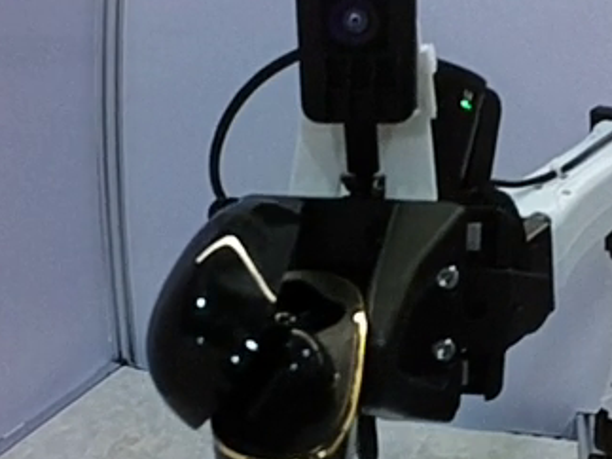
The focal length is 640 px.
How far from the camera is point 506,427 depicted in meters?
0.892

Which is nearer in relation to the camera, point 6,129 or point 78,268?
point 6,129

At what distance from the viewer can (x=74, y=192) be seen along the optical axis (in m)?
0.933

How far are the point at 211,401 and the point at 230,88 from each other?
854mm

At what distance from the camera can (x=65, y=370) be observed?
0.930 metres

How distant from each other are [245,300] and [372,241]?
0.333 ft

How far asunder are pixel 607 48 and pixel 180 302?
2.534ft

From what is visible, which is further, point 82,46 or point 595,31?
point 82,46

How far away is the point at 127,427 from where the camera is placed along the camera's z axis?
0.830 metres

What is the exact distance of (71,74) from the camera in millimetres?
888

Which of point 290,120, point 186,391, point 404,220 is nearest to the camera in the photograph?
point 186,391

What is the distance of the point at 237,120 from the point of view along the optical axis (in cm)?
91.6

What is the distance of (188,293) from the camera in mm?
94

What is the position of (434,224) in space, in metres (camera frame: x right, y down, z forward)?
(0.035, -0.001, 0.172)

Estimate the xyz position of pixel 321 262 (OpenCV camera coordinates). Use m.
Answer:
(0.005, 0.010, 0.195)

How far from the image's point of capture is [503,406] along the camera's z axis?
0.889 metres

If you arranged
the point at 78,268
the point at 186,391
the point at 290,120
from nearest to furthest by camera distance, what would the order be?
the point at 186,391
the point at 290,120
the point at 78,268

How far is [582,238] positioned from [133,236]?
2.630 feet

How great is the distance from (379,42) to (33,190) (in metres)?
0.768

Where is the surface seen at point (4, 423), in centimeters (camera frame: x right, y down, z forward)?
(-41.8, 26.5, 80.0)

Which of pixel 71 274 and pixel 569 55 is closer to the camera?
pixel 569 55

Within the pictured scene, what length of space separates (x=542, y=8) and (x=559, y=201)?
48.2cm

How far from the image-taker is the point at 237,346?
0.092 metres
